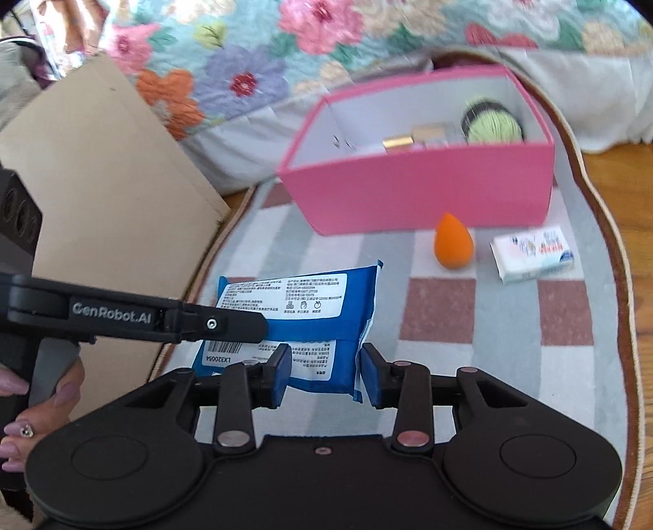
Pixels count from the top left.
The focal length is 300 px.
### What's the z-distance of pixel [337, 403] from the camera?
0.262 m

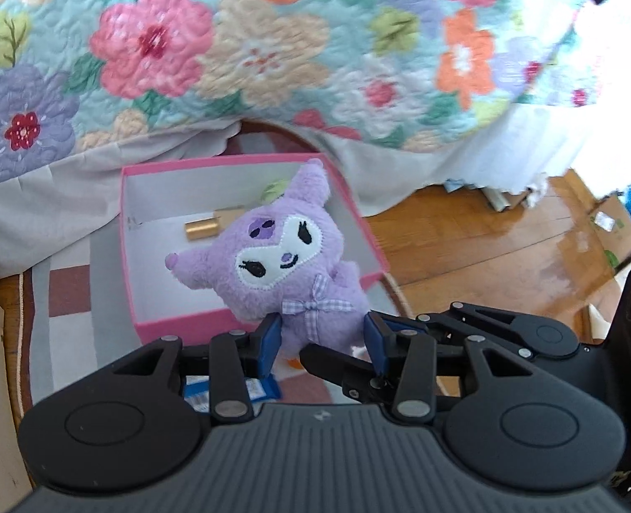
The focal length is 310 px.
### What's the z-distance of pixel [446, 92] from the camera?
0.367 m

